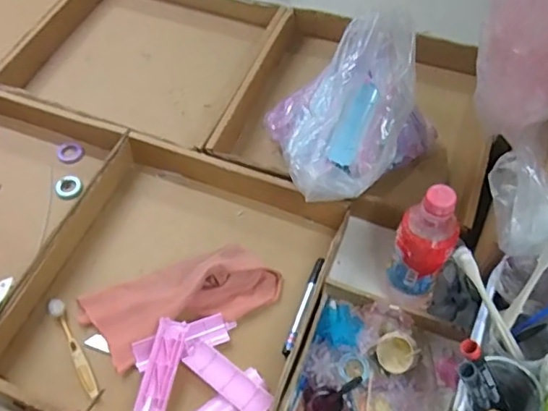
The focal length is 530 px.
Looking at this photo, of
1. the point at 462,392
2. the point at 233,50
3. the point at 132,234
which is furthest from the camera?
the point at 233,50

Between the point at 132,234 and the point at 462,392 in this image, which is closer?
the point at 462,392

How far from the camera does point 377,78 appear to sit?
2.164 ft

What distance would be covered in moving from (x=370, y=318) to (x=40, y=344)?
412 mm

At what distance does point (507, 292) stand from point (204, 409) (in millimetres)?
353

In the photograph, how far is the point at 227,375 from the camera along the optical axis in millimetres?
623

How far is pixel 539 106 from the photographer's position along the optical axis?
0.447 m

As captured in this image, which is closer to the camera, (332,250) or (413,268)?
(413,268)

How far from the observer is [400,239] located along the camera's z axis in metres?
0.583

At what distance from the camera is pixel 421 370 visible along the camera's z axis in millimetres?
638

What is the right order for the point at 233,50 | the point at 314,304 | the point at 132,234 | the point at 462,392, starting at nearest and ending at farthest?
the point at 462,392 → the point at 314,304 → the point at 132,234 → the point at 233,50

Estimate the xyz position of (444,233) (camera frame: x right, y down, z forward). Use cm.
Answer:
(17.7, 2.9, 55.5)

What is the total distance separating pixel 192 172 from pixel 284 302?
0.783 ft

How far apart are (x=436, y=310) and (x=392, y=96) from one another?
0.852ft

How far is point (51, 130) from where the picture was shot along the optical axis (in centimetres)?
83.8

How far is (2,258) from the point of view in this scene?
743 millimetres

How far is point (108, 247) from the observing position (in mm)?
740

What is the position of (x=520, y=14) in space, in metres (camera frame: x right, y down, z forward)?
(0.188, -0.145, 0.408)

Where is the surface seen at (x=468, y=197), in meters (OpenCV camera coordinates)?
(0.265, -0.010, 0.730)

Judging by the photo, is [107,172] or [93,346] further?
[107,172]

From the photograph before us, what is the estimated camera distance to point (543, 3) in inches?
15.36

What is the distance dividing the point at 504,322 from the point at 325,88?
1.103ft

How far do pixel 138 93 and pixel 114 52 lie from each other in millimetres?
87
